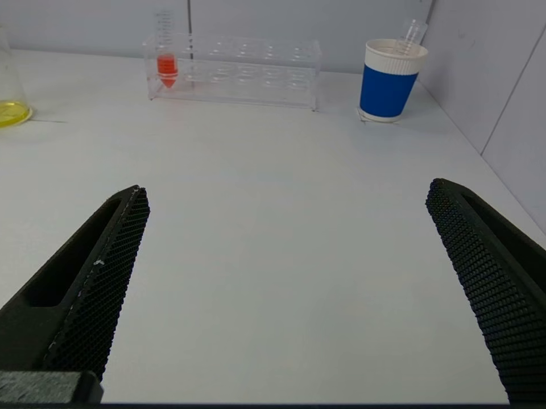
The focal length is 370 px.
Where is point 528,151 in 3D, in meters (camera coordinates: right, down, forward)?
(0.254, -0.053, 0.377)

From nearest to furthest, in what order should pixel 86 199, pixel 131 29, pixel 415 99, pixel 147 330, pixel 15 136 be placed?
pixel 147 330 → pixel 86 199 → pixel 15 136 → pixel 415 99 → pixel 131 29

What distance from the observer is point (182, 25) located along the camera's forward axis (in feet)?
2.078

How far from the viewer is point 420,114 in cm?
54.2

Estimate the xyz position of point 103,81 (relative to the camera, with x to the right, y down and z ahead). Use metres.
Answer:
(-0.259, -0.188, 0.555)

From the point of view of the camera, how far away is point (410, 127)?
1.655 ft

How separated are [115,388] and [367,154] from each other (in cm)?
34.6

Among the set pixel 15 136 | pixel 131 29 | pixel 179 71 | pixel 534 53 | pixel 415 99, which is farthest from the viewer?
pixel 131 29

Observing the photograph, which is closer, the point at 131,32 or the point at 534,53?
the point at 534,53

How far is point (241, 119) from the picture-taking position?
485 mm

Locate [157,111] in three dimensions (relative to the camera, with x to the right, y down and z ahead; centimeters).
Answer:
(-15.4, -12.3, 48.6)

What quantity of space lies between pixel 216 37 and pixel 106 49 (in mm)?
204

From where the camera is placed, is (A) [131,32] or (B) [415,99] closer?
(B) [415,99]

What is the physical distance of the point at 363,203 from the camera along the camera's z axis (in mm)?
360

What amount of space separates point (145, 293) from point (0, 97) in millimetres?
327

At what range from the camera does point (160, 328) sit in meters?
0.236

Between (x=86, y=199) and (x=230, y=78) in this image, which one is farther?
(x=230, y=78)

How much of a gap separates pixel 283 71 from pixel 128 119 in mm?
228

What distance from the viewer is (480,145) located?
462 mm

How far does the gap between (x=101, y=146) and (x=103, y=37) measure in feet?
1.147

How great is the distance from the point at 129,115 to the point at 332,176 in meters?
0.272

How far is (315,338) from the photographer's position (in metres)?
0.239

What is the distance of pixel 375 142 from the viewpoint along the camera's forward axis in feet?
1.521
